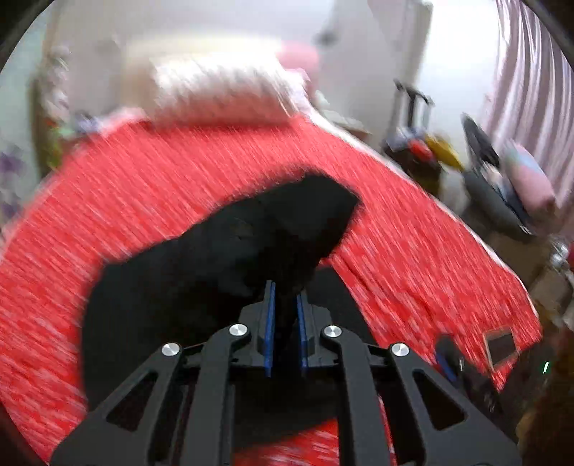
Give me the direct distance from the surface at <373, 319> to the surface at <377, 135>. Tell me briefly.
Around 2.239 m.
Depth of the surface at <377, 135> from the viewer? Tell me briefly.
Maybe 2.001 m.
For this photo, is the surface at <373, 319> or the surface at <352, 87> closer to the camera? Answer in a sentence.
The surface at <373, 319> sits closer.
